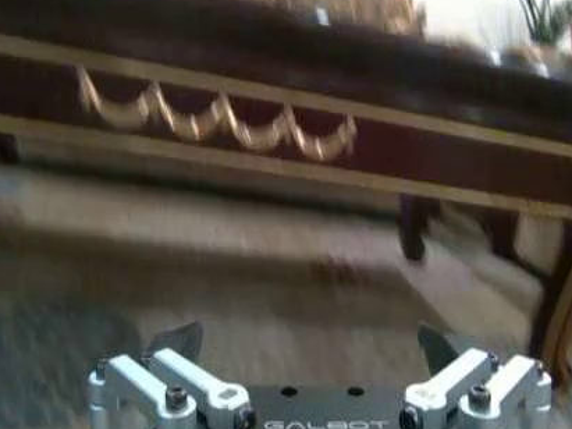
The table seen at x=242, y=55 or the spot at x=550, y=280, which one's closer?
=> Looking at the spot at x=550, y=280 and the table seen at x=242, y=55, the camera sits closer to the table seen at x=242, y=55.
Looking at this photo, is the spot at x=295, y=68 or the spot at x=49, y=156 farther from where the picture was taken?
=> Ranking the spot at x=295, y=68 and the spot at x=49, y=156 by depth, the farther comes out as the spot at x=49, y=156.
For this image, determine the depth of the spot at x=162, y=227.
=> The camera is separated from the spot at x=162, y=227 by 1.48 metres.
